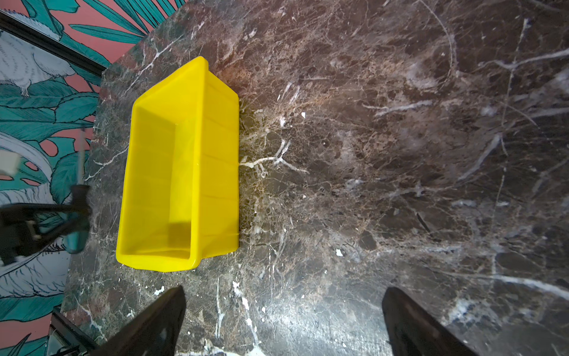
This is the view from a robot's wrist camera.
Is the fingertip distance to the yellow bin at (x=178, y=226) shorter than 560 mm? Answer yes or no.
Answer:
yes
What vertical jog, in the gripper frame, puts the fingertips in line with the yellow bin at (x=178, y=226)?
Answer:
down 123 mm
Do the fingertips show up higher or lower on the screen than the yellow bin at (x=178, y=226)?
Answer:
lower
